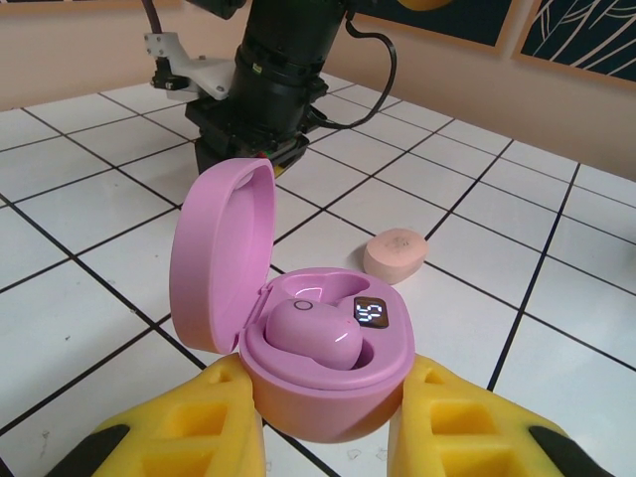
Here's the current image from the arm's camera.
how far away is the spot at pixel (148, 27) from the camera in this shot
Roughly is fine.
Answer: The depth is 0.59 m.
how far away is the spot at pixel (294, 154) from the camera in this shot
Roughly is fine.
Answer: The depth is 0.32 m.
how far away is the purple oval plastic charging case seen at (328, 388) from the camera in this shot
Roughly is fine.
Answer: The depth is 0.07 m.
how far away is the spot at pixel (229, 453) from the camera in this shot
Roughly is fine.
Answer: The depth is 0.06 m.
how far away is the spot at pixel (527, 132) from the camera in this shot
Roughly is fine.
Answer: The depth is 0.67 m.
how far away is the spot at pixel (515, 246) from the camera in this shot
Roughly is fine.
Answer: The depth is 0.39 m.
